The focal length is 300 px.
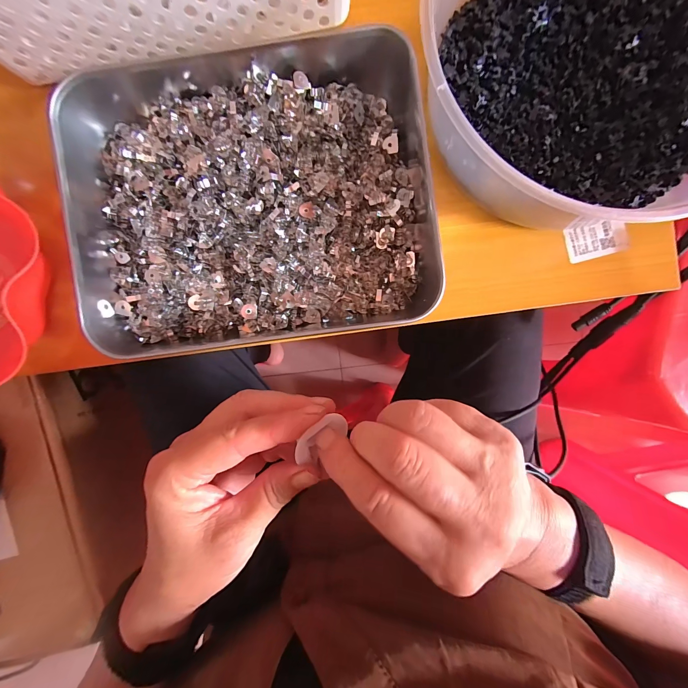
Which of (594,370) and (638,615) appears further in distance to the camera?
(594,370)

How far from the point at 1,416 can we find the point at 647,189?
631mm

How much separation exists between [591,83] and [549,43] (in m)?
0.044

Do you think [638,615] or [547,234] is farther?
[547,234]

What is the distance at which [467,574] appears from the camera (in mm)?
114

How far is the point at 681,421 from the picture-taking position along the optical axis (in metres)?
0.295

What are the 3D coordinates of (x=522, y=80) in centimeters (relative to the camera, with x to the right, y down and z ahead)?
(13.4, -19.9, 22.7)

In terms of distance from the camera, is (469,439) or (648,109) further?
(648,109)

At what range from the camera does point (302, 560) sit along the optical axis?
207mm

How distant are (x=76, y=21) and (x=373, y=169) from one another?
0.709 feet

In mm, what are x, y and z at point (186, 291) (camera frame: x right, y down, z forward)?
(-123, -41, 236)

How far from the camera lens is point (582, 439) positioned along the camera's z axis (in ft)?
2.519

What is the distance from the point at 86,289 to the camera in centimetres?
21.8

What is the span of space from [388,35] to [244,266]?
184mm

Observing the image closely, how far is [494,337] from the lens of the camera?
1.062 ft

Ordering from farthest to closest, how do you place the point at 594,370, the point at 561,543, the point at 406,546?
1. the point at 594,370
2. the point at 561,543
3. the point at 406,546

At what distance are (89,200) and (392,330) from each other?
0.573m

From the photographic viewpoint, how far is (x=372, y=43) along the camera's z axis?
0.680 feet

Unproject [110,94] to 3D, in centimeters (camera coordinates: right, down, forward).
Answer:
(-17.0, -18.2, 22.0)

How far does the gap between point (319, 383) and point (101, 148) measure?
1.938ft

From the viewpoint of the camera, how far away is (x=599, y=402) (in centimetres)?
35.5

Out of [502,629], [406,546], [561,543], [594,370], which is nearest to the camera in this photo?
[406,546]

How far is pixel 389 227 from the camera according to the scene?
23.0cm
